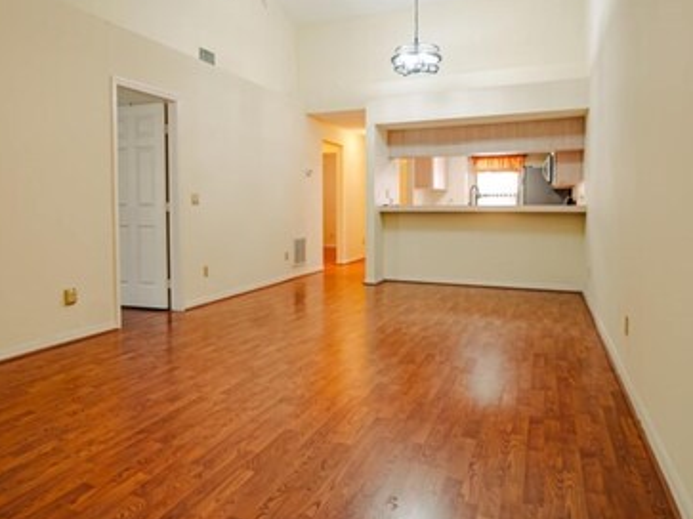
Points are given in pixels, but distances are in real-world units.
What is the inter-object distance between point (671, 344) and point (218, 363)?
2.60 meters

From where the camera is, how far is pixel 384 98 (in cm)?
690

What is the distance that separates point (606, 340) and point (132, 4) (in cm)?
496

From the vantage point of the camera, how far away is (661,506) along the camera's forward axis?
2.04 metres

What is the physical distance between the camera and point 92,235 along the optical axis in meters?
4.11

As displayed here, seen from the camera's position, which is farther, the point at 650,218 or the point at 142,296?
the point at 142,296

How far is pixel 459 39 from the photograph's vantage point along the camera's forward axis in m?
6.71

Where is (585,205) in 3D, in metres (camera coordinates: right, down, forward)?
(2.68, -0.65, 6.10)

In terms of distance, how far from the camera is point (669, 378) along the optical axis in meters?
2.23

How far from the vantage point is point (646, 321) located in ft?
8.83

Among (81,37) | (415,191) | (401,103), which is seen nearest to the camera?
(81,37)

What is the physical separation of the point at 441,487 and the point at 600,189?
336 centimetres

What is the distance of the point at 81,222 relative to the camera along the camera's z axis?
3.99 metres

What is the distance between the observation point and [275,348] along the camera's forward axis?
12.9ft

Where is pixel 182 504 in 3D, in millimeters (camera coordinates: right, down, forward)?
(-620, 906, 1924)

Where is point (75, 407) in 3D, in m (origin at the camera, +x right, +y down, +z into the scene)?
(-1.50, 0.81, 2.75)

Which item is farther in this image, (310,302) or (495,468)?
(310,302)

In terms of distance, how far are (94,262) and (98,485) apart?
2.57 m

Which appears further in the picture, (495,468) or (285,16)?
(285,16)

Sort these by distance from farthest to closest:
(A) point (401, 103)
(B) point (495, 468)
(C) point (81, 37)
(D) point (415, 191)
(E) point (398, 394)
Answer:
(D) point (415, 191) → (A) point (401, 103) → (C) point (81, 37) → (E) point (398, 394) → (B) point (495, 468)

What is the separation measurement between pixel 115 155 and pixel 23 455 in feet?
8.95

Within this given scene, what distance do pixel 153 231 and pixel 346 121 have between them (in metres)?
3.99

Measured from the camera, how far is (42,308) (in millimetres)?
3714
